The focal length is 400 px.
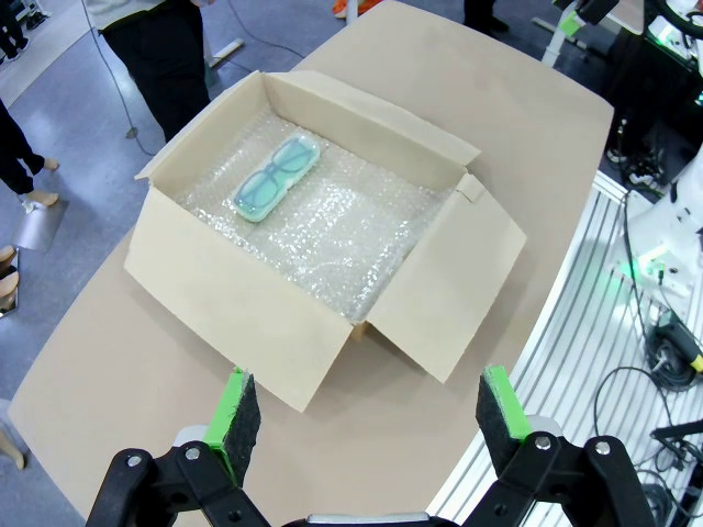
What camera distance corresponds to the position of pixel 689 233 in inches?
22.35

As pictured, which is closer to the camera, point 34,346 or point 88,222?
point 34,346

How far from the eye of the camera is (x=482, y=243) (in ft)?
1.597

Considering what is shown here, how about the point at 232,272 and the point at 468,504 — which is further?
the point at 468,504

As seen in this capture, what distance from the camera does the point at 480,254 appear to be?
483 millimetres

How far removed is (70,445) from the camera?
0.444 metres

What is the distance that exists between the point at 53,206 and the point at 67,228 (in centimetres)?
20.5

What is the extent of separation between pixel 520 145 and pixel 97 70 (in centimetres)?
281.0

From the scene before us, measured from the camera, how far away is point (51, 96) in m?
2.071

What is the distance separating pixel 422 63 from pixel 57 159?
2.187 m

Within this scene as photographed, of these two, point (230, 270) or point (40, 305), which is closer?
point (230, 270)

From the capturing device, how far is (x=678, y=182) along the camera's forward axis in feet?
1.860

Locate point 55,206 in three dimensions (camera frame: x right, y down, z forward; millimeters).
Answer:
(-1569, -334, 1684)

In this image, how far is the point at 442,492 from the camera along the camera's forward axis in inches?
21.32

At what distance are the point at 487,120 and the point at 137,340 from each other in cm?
68.4

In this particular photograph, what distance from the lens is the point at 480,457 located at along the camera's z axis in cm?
57.2

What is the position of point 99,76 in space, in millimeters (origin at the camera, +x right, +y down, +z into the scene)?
(-1718, -1320, 2103)

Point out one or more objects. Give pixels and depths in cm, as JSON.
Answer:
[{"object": "box", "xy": [236, 318], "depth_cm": 46.1}]
